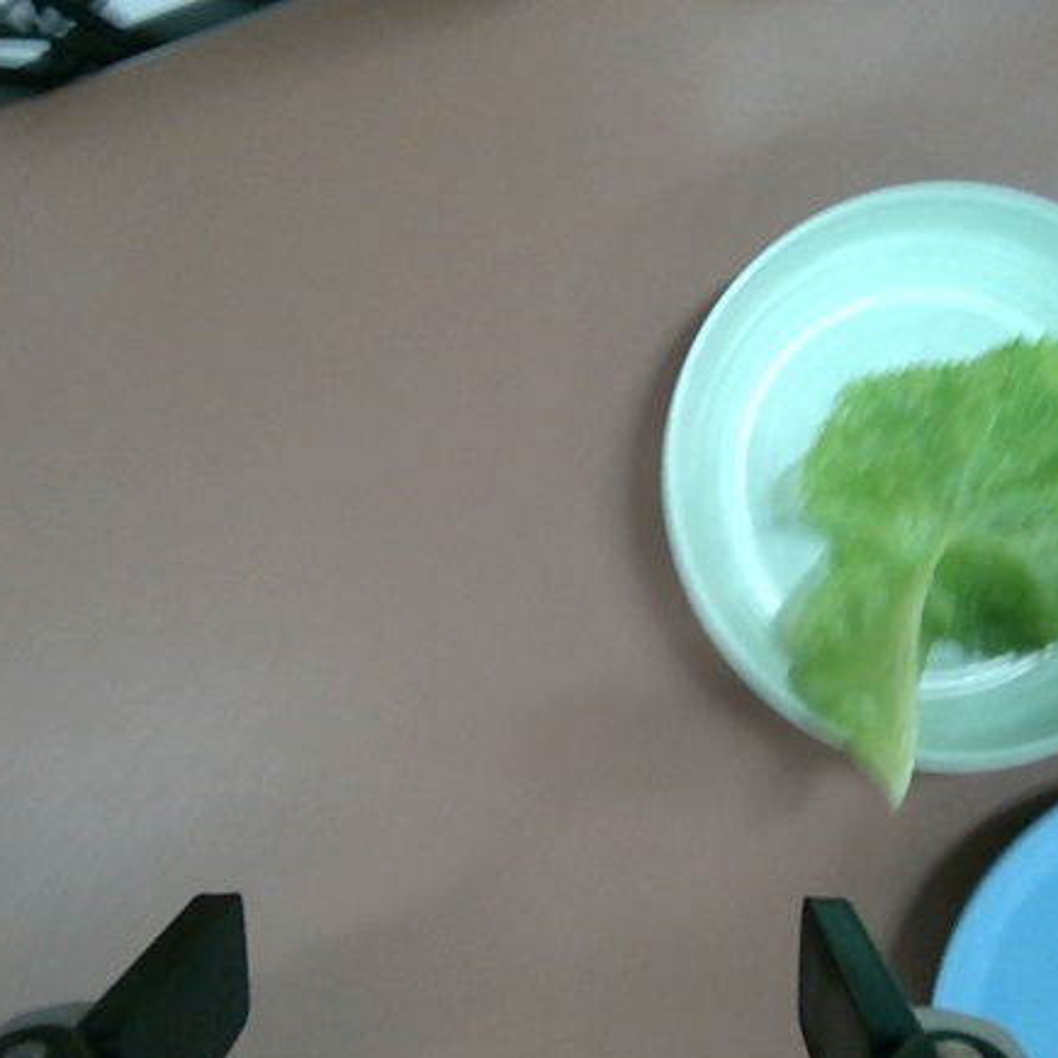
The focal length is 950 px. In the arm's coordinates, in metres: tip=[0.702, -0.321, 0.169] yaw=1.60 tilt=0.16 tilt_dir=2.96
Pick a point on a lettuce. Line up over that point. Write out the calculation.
Lettuce: pixel (988, 499)
Where the gripper would land: (538, 804)
Offset right in the image ≈ 0.158 m
Offset up in the image ≈ 0.103 m
Image right, in the arm's axes = (cos(yaw), sin(yaw)) = (cos(1.60), sin(1.60)) = (-0.029, 1.000)
Image up, in the arm's axes = (-sin(yaw), cos(yaw)) = (-1.000, -0.029)
Move = offset right × image right + offset up × image up = 0.158 × (-0.029, 1.000) + 0.103 × (-1.000, -0.029) = (-0.108, 0.155) m
Goal = tip + move = (0.702, -0.321) + (-0.108, 0.155) = (0.594, -0.166) m
Distance to move = √((-0.108)² + 0.155²) = 0.189 m
Lined up already (within 0.02 m)? 0.189 ≥ 0.02, so no
